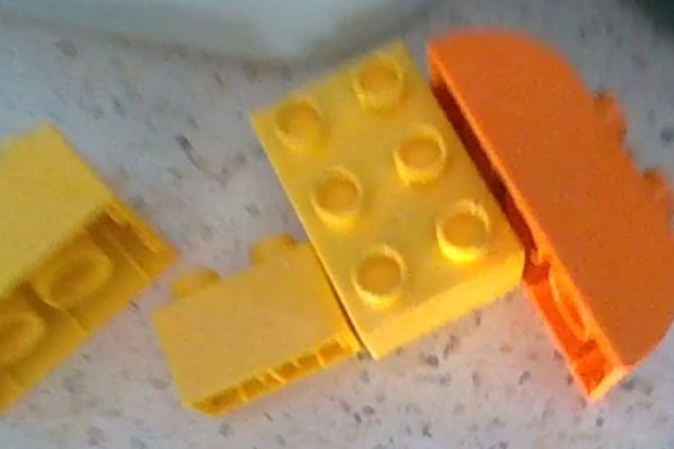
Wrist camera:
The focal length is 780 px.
**Question:** Cutting the photo along a vertical line between the orange half-round brick at <573, 220> and the small yellow block at <260, 348>, which half, left or right, would the orange half-round brick at <573, 220> end up in?
**Answer:** right

**Question:** To reach the orange half-round brick at <573, 220> starting at the small yellow block at <260, 348>, which would be the wrong way to move in the image, right or left?
**Answer:** left

